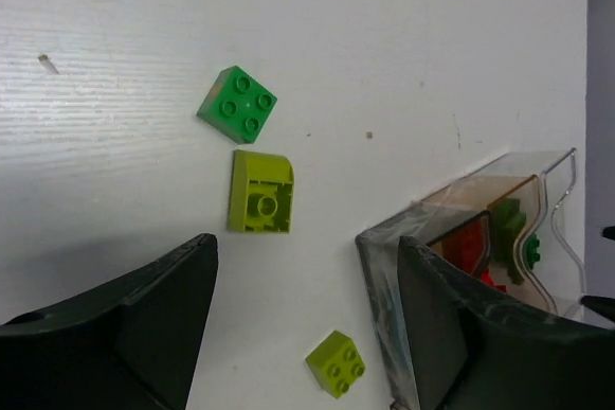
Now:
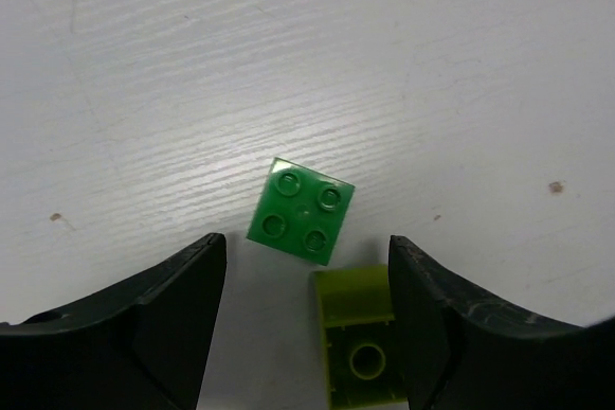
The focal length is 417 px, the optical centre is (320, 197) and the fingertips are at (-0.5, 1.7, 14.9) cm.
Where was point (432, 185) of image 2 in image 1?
[309, 115]
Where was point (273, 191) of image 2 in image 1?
[231, 86]
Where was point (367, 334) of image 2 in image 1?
[270, 190]
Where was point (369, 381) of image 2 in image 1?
[266, 219]
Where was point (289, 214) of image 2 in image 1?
[240, 103]
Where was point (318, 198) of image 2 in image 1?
[258, 99]
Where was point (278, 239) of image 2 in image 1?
[230, 118]
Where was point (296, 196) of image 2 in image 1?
[246, 93]
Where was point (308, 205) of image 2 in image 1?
[252, 101]
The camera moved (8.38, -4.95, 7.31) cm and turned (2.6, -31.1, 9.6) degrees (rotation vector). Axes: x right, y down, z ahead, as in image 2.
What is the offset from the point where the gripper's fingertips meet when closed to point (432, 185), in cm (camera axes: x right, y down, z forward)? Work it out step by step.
Same point in image 1: (309, 115)
Lens distortion: small
Without the rotation = (309, 115) rotated by (-2.6, 31.1, -9.6) degrees = (540, 107)
Disparity in x = 540 − 432 = 108 px
Pixels from centre = 540 − 320 = 220 px
Depth = (focal length × move right − pixels from centre × move ahead) / disparity = (417 × 8.38 − 220 × 7.31) / 108 = (3494.46 − 1608.2) / 108 = 1886.26 / 108 = 17.5 cm
Right of the camera = (x − centre x) × depth / focal length = (432 − 320) × 17.5 / 417 = 4.7 cm
Down from the camera = (y − centre y) × depth / focal length = (185 − 197) × 17.5 / 417 = -0.5 cm
From the fingertips = (right, down, depth) − fingertips = (4.7, -0.5, 17.5) − (-0.5, 1.7, 14.9) = (5.2, -2.2, 2.6) cm
Between the fingers? no
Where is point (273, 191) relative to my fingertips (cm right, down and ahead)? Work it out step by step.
Same point in image 1: (231, 86)
Lens distortion: small
Without the rotation = (231, 86) rotated by (-2.6, 31.1, -9.6) degrees = (446, 101)
Disparity in x = 446 − 273 = 173 px
Pixels from centre = 446 − 320 = 126 px
Depth = (focal length × move right − pixels from centre × move ahead) / disparity = (417 × 8.38 − 126 × 7.31) / 173 = (3494.46 − 921.06) / 173 = 2573.4 / 173 = 14.9 cm
Right of the camera = (x − centre x) × depth / focal length = (273 − 320) × 14.9 / 417 = -1.7 cm
Down from the camera = (y − centre y) × depth / focal length = (191 − 197) × 14.9 / 417 = -0.2 cm
From the fingertips = (right, down, depth) − fingertips = (-1.7, -0.2, 14.9) − (-0.5, 1.7, 14.9) = (-1.2, -1.9, 0.0) cm
Between the fingers? maybe
